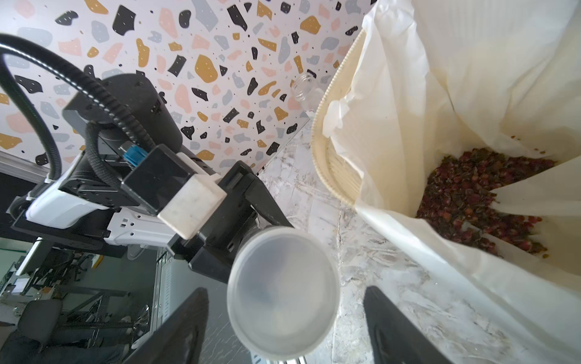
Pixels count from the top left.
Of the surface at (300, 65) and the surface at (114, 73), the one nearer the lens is the surface at (114, 73).
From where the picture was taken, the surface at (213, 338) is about 54.2 centimeters away.
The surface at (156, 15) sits 46.9 centimeters from the camera.
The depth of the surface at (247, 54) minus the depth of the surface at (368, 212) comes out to 46.1 centimeters.
